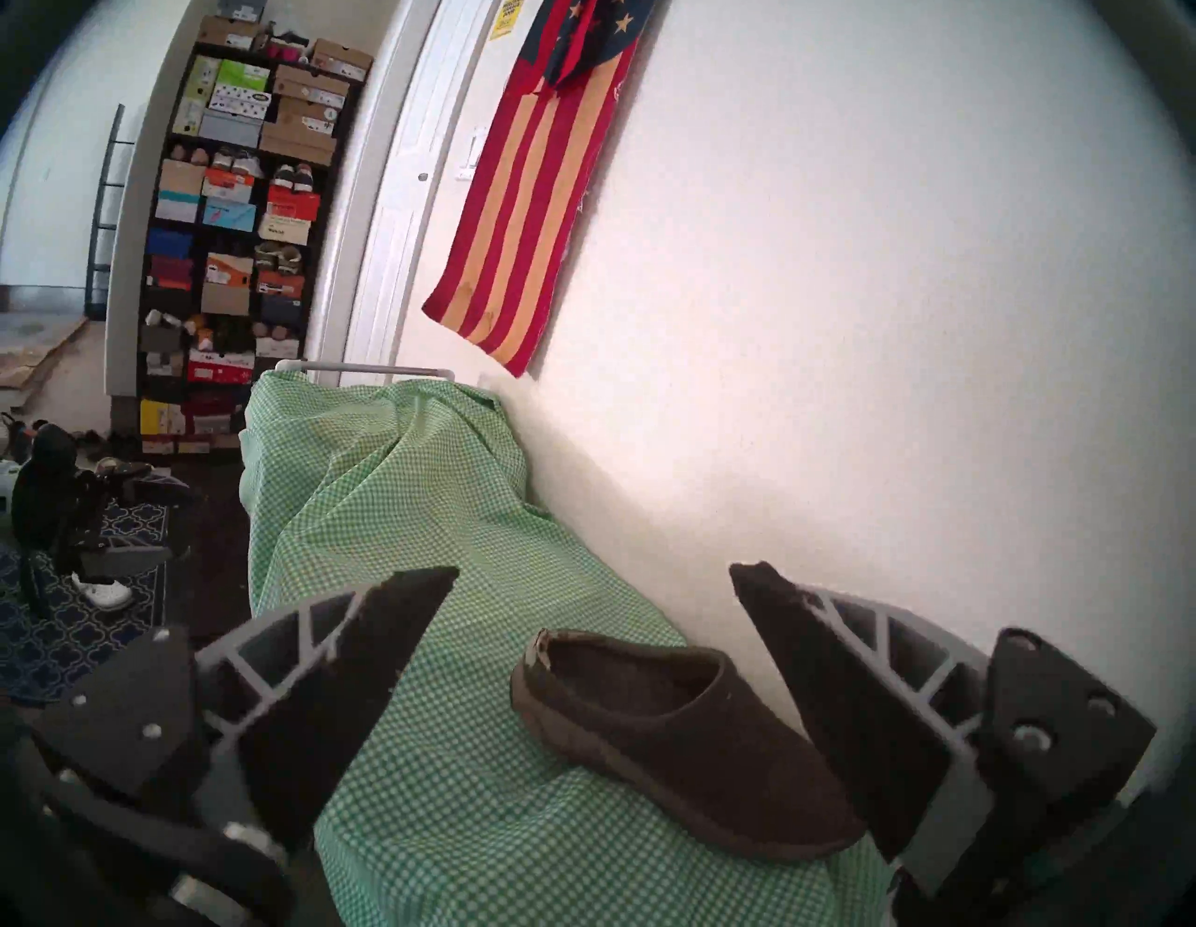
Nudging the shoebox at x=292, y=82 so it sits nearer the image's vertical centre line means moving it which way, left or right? right
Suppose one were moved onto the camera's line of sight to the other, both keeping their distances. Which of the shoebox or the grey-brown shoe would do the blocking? the grey-brown shoe
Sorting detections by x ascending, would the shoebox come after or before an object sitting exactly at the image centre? before
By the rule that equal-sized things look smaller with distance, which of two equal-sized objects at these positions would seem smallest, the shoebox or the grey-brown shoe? the shoebox
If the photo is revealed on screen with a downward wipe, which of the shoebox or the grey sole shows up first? the shoebox
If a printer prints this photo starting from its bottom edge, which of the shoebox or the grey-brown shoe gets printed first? the grey-brown shoe
